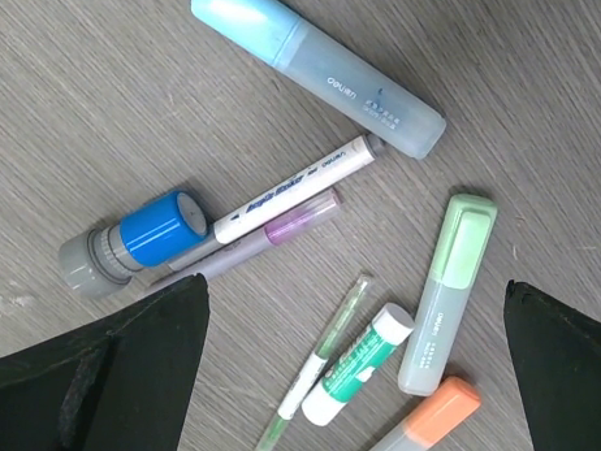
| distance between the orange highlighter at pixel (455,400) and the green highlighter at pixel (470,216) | 11.0 centimeters |
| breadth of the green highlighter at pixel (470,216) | 2.2 centimeters |
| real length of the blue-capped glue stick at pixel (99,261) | 6.8 centimeters |
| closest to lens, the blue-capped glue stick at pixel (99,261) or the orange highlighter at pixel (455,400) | The blue-capped glue stick |
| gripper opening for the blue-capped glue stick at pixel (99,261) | 2.4 centimeters |
